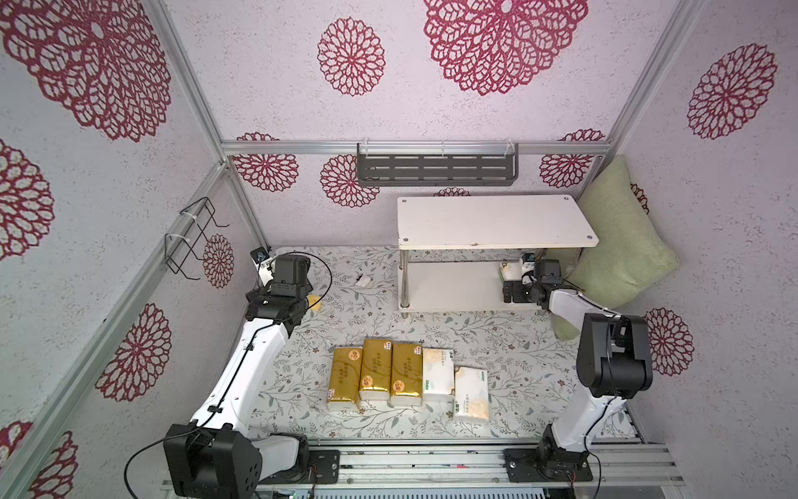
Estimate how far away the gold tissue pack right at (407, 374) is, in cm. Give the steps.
True size ~ 8.2 cm
Endpoints: (392, 374), (422, 375)
Size in the image = sqrt((422 - 392)**2 + (375 - 374)**2) = 30 px
Focal length ~ 310 px
Depth = focal length * true size / size in the image = 310 * 8.2 / 30 = 84.7 cm
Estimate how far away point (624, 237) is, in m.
0.769
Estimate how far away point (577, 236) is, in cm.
78.1
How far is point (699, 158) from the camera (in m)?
0.705
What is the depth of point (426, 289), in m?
1.027
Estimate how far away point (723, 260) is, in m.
0.647
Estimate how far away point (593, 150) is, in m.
0.961
